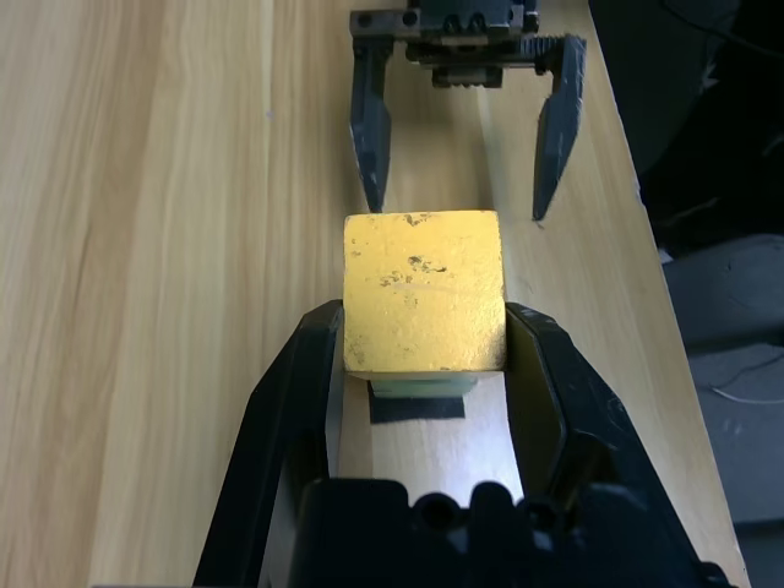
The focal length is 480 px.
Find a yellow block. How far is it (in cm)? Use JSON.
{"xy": [423, 282], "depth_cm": 11.2}
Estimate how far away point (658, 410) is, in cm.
25.3
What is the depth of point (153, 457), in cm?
24.6
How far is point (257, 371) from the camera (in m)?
0.26
